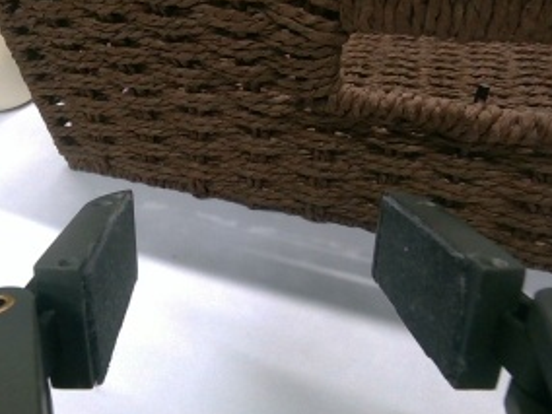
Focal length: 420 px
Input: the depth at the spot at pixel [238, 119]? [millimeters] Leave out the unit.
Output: 168
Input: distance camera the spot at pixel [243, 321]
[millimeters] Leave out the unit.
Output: 151
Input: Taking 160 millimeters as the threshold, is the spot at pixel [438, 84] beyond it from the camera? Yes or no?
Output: Yes
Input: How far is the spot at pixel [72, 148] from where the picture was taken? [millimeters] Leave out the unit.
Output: 207
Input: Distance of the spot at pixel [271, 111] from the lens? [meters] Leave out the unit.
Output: 0.158
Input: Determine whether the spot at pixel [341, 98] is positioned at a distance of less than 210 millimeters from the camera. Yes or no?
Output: Yes
